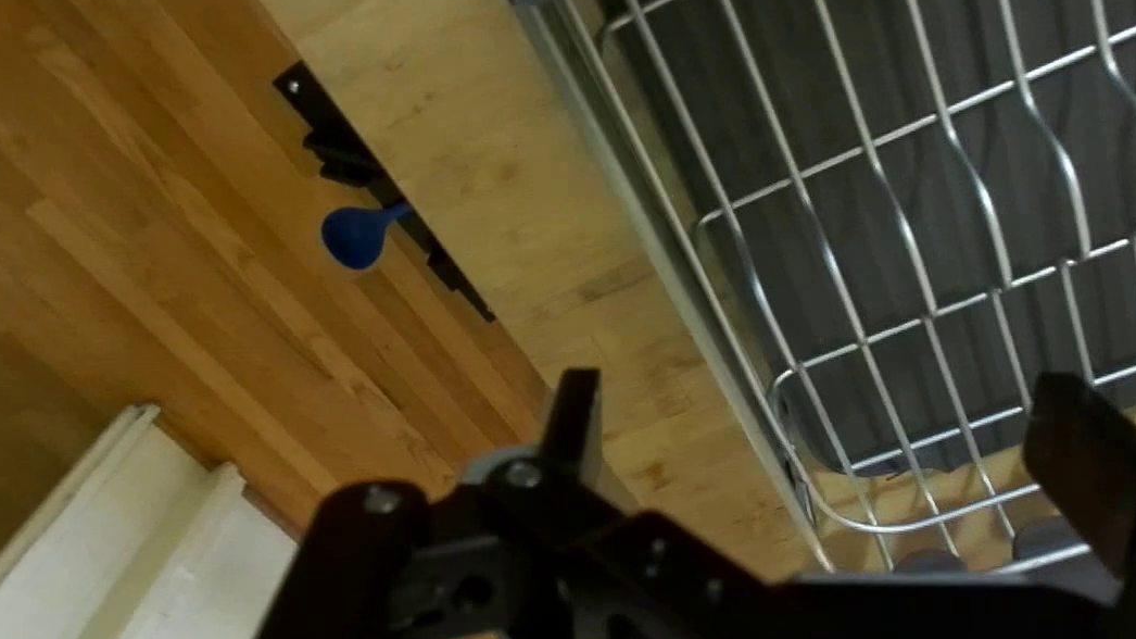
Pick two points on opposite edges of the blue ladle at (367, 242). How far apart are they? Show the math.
Actual size ≈ 7.5 cm
Edge pixels: (364, 209), (370, 266)
Apparent size = √((370 - 364)² + (266 - 209)²) = 57 px
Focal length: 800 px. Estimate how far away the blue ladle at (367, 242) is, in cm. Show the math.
Distance from the camera = focal length × actual size / apparent size = 800 × 7.5 / 57 = 105.3 cm
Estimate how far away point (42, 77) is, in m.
1.241
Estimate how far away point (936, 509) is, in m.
0.411
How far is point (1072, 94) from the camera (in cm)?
31.1
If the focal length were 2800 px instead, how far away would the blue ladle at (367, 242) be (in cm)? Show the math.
Distance from the camera = focal length × actual size / apparent size = 2800 × 7.5 / 57 = 368.4 cm
